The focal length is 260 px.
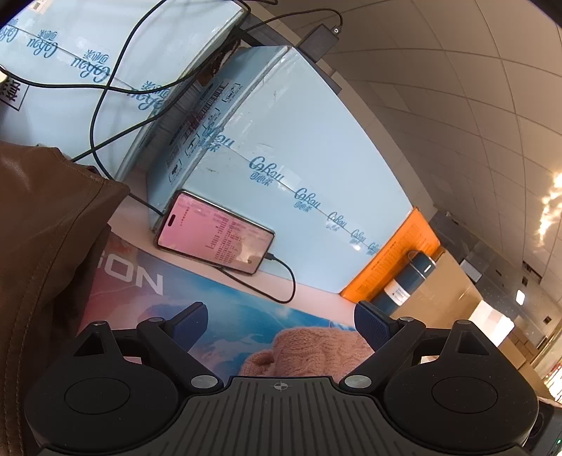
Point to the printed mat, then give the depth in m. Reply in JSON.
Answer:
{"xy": [224, 298], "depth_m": 0.290}

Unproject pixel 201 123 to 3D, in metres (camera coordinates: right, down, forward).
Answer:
(-0.100, -0.146, 0.291)

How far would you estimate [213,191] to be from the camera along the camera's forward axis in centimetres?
29.4

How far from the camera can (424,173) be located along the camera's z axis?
4.517 metres

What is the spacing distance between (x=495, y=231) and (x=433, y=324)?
175.02 inches

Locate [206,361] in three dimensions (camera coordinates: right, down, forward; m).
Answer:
(-0.062, 0.098, 0.193)

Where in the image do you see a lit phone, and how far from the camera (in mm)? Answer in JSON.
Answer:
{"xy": [216, 233], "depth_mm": 314}

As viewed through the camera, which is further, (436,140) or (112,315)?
(436,140)

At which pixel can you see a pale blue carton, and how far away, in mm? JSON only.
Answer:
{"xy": [298, 147], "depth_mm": 312}

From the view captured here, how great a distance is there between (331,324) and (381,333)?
0.340 metres

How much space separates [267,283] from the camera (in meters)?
0.399

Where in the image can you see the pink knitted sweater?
(308,351)

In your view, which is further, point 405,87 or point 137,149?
point 405,87

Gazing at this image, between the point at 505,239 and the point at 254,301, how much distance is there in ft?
16.666

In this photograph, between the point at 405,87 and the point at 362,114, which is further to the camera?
the point at 362,114

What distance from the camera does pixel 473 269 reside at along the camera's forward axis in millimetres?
4917

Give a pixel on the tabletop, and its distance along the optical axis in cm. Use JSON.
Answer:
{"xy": [315, 295], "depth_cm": 50.7}

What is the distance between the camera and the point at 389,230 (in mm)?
547

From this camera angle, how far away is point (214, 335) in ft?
0.742

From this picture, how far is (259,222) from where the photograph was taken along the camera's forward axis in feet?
1.159

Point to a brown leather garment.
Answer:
(45, 246)

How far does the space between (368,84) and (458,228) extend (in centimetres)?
393.1

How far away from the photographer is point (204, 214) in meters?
0.294
